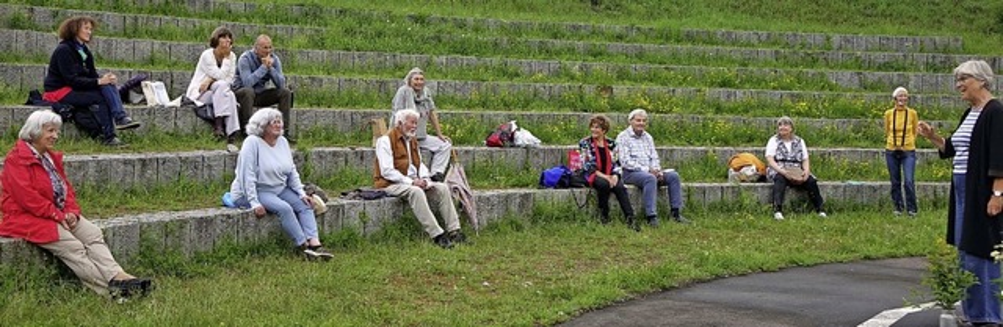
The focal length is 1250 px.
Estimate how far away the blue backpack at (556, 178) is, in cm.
1314.8
